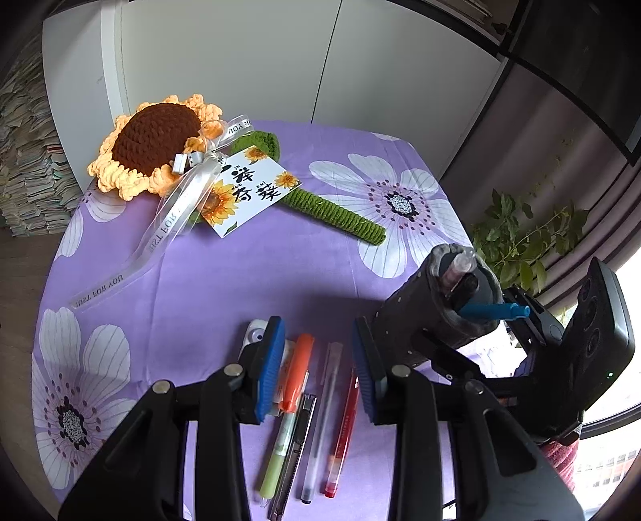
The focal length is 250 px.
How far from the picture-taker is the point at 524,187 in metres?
0.530

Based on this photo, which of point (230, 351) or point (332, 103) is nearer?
point (230, 351)

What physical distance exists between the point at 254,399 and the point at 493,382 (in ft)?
0.455

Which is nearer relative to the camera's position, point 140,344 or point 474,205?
point 140,344

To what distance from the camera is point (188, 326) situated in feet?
0.603

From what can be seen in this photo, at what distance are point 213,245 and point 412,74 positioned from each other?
652mm

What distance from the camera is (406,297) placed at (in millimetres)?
162

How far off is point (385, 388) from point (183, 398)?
0.235 feet

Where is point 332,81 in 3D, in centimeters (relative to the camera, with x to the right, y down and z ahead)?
(2.7, -45.1, 49.7)

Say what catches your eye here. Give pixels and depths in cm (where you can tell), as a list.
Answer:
- purple counter (225, 275): 21.7 cm
- white correction tape (252, 335)
- red pen (345, 425): 16.4 cm
- clear pen (323, 417)
- dark utility knife (299, 444): 14.8 cm
- orange highlighter (299, 367): 17.1 cm

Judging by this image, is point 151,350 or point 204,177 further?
point 204,177

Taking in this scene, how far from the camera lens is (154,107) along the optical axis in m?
0.217

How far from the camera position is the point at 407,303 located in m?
0.159

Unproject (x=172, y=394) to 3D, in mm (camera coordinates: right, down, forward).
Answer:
(-51, 45, 63)

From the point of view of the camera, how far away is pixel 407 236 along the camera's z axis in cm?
29.6

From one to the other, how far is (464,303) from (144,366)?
24.2 cm

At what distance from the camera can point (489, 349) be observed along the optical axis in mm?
230

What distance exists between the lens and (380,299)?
0.784 ft
